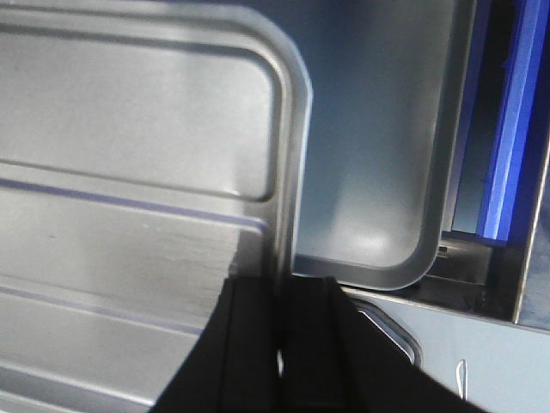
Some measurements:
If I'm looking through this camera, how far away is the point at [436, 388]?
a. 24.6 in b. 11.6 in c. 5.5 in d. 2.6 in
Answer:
d
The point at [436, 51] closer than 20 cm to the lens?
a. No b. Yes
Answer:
a
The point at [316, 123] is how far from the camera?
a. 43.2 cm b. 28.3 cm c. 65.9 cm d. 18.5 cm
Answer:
b
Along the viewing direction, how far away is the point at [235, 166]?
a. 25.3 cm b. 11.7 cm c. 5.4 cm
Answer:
b
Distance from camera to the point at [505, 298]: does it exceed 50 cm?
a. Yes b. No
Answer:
b
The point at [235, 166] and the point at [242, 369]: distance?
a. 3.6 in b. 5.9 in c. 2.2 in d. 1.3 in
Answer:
c
